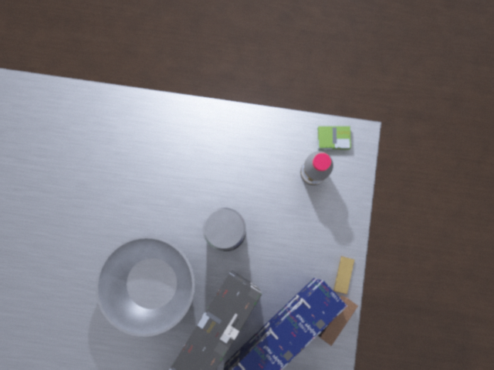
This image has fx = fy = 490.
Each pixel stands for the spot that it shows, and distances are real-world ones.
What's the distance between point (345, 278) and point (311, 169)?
~8.7in

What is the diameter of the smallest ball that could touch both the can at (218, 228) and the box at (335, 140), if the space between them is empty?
~8.0in

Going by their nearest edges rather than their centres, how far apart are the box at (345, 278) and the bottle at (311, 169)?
~5.6in

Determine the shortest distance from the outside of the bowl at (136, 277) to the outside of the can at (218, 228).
~1.8in

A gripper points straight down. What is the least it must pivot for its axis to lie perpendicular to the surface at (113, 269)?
~57°

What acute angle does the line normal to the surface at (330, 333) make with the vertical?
~0°

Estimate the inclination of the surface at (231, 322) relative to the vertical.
~90°

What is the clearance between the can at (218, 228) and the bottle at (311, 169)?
~5.5in

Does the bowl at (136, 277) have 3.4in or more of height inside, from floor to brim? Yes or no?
no

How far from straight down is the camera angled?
~8°

